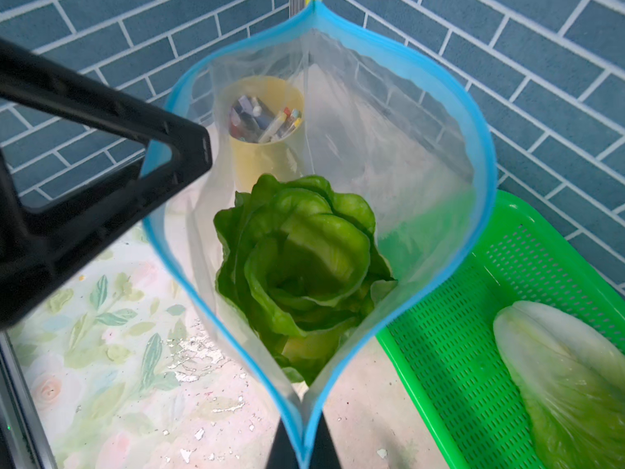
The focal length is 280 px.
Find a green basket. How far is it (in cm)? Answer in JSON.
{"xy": [523, 263], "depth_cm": 38.9}
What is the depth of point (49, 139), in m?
0.442
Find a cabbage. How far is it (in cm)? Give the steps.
Pixel: (609, 418)
Edge pixels: (538, 455), (618, 350)
Apparent size = √((618 − 538)² + (455 − 350)²) = 132 px
Actual size ≈ 14.0 cm
Depth = focal length × actual size / apparent size = 280 × 14.0 / 132 = 29.7 cm
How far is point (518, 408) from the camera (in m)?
0.359
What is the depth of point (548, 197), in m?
0.423
